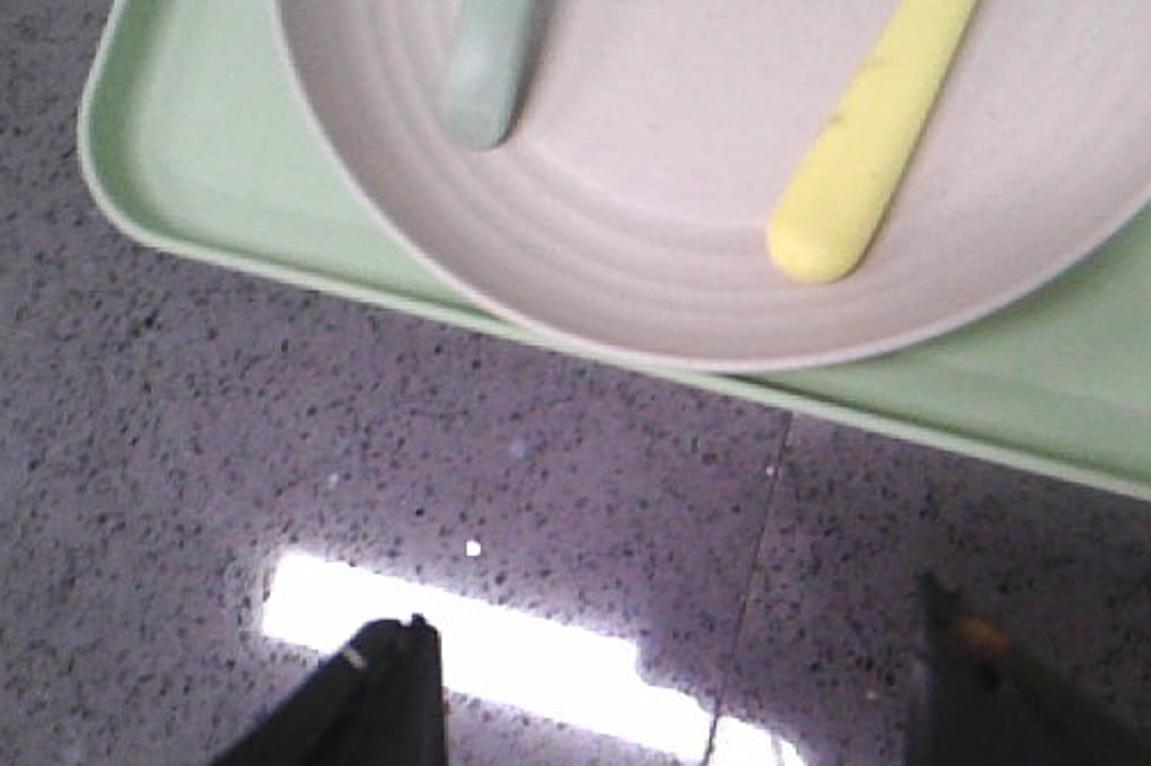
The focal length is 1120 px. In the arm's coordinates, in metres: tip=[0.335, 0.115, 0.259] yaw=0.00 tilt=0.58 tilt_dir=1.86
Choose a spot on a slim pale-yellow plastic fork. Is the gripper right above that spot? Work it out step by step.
Slim pale-yellow plastic fork: at (840, 193)
Where the gripper would land: (791, 643)
Error right in the image ~ 0.018 m
Error up in the image ~ 0.099 m
Image right, in the arm's axes = (cos(yaw), sin(yaw)) = (cos(0.00), sin(0.00)) = (1.000, 0.000)
Image up, in the arm's axes = (-sin(yaw), cos(yaw)) = (0.000, 1.000)
Move = error right * image right + error up * image up = 0.018 * (1.000, 0.000) + 0.099 * (0.000, 1.000) = (0.018, 0.099) m
New position = tip + move = (0.335, 0.115) + (0.018, 0.099) = (0.353, 0.214) m
Distance to move = sqrt(0.018**2 + 0.099**2) = 0.101 m
Lined up (within 0.02 m)? 0.101 >= 0.02, so no
